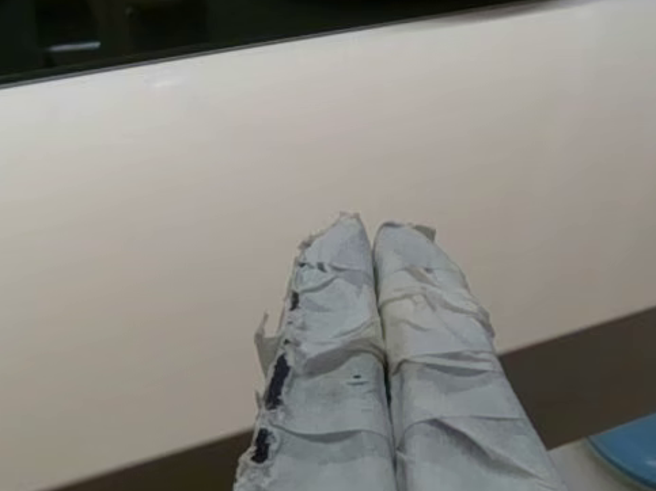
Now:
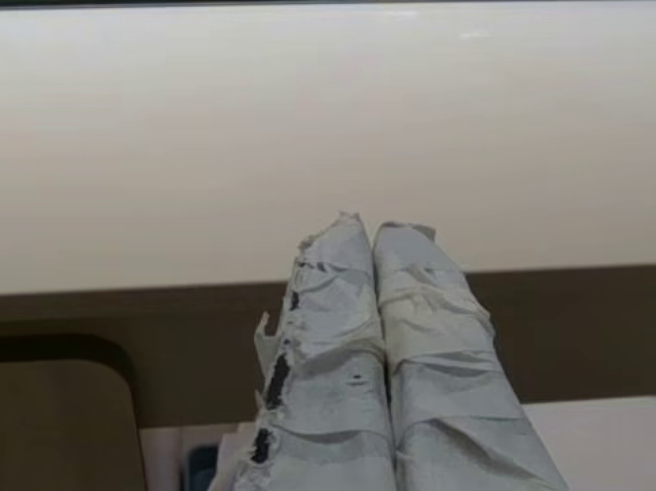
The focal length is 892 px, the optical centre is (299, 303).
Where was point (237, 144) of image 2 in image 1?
out of view
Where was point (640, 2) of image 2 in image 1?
[330, 38]
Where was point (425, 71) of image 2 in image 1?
[93, 168]
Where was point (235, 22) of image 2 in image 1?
out of view
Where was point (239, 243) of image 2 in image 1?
out of view
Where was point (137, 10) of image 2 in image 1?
out of view
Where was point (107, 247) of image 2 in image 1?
out of view
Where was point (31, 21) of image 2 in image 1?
out of view
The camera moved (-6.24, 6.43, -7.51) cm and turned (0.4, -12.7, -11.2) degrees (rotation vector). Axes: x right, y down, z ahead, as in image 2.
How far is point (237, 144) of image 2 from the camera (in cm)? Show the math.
Match in image 1: out of view, so can't triangulate
Depth by eye ≈ 45.3 cm
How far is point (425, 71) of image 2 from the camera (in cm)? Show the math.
Match in image 1: (93, 168)
Lens distortion: small
Without the rotation = (93, 168) rotated by (-0.4, 12.7, 11.2) degrees = (322, 160)
Disparity in x = 322 - 425 = -103 px
Pixels from centre = 322 - 299 = 23 px
Depth = (focal length * move right - pixels from centre * move ahead) / disparity = (892 * (-6.24) - 23 * (-7.51)) / (-103) = (-5566.08 - (-172.73)) / (-103) = -5393.35 / (-103) = 52.4 cm
